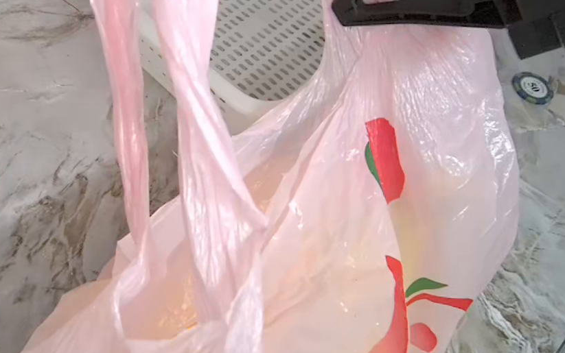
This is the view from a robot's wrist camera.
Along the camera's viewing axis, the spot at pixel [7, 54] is 41 centimeters out.
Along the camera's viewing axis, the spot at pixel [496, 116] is 30 centimeters out.
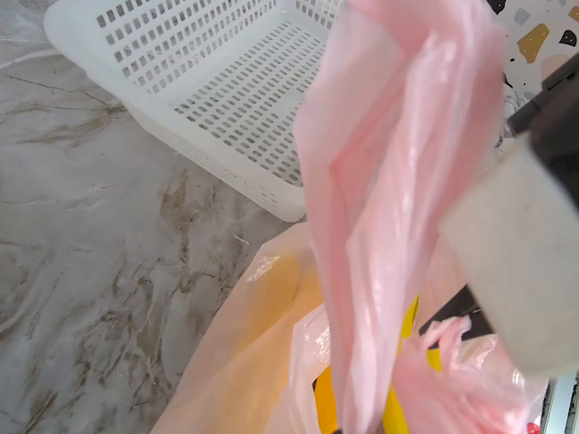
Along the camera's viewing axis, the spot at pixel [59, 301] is 31 centimeters out.
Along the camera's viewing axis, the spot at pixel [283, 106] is 44 centimeters out.
